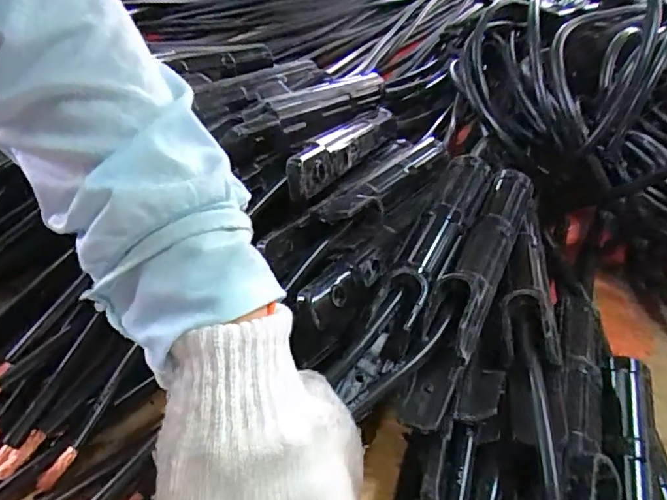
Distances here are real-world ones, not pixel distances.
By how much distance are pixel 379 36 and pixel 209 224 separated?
62.8 cm

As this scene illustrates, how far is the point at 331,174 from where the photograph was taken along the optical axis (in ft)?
1.003

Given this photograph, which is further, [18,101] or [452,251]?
[452,251]

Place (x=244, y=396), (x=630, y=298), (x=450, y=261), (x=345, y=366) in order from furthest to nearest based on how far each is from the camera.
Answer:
1. (x=630, y=298)
2. (x=450, y=261)
3. (x=345, y=366)
4. (x=244, y=396)

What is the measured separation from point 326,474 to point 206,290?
3.02 inches

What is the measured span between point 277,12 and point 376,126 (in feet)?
1.517

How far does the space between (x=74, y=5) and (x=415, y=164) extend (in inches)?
9.60

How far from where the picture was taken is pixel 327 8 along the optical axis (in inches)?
32.04

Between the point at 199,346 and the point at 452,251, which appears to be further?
the point at 452,251

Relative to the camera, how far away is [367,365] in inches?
11.10

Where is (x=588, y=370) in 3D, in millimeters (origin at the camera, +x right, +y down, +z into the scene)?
(146, 69, 308)

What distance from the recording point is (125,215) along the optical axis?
17.9 cm

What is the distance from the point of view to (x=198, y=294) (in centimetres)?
17.9

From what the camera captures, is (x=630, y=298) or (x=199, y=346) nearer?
(x=199, y=346)

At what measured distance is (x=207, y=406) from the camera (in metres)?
0.167

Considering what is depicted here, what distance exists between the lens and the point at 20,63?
18.2cm

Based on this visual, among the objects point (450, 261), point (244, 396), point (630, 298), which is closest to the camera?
point (244, 396)

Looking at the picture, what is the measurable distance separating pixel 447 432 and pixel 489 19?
399 millimetres

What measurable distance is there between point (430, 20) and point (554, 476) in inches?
27.84

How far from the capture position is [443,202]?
1.095ft

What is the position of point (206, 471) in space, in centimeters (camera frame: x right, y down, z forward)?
(-4.1, 7.1, 16.1)

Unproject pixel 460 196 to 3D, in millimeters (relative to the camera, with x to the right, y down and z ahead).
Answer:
(80, -34, 334)

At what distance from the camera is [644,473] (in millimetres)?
278
